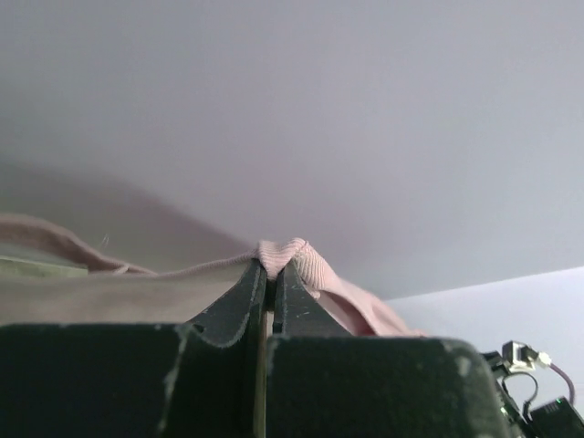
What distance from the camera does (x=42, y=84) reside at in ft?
0.833

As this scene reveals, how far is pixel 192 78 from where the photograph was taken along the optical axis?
248 mm

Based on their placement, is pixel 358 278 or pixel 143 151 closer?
pixel 143 151

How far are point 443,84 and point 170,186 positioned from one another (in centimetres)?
25.5

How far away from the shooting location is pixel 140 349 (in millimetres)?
33

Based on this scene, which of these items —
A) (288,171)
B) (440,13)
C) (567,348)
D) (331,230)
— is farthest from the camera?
(567,348)

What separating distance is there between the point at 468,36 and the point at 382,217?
248 mm

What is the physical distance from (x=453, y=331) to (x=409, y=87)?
0.835 meters

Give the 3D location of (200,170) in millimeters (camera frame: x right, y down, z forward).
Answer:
(-83, -47, 329)

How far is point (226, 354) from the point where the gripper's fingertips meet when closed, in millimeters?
103

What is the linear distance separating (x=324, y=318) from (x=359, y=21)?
0.665ft

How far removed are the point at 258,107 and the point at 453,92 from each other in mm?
148

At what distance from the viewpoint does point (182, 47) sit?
0.229m

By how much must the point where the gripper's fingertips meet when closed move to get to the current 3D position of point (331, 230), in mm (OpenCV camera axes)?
(59, -6, 319)

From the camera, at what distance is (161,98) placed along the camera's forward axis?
0.262 metres

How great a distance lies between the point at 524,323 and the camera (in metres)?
0.848

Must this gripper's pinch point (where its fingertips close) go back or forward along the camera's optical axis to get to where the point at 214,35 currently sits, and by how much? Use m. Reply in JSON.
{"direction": "forward", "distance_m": 0.072}

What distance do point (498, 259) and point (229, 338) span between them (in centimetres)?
75.2

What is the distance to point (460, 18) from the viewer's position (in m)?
0.220

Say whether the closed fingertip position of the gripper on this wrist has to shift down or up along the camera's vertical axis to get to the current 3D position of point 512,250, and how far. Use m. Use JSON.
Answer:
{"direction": "down", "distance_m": 0.035}

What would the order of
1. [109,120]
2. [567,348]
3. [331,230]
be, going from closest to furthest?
[109,120]
[331,230]
[567,348]

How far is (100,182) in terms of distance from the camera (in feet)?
1.113

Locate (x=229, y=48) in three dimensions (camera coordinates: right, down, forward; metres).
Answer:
(-0.040, -0.112, 0.230)

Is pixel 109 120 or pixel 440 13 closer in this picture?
pixel 440 13

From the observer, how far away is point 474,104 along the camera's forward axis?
28.0 centimetres

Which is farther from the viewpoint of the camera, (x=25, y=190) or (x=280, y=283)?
(x=25, y=190)

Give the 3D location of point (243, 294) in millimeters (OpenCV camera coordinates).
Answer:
(-13, 21, 101)
